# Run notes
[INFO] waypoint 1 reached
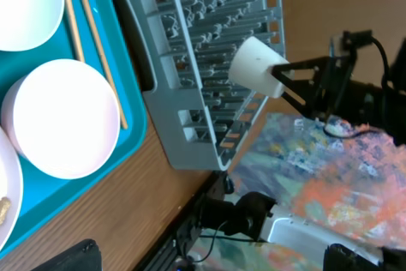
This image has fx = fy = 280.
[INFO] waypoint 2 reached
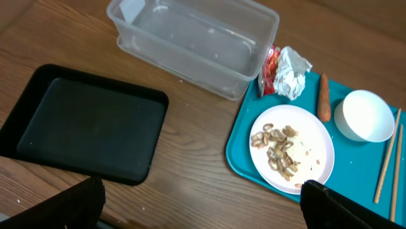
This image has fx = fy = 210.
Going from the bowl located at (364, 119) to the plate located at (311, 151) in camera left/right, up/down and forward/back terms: 144 millimeters to the left, 67 millimeters down and 35 millimeters back.
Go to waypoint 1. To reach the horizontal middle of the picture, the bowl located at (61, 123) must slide right.
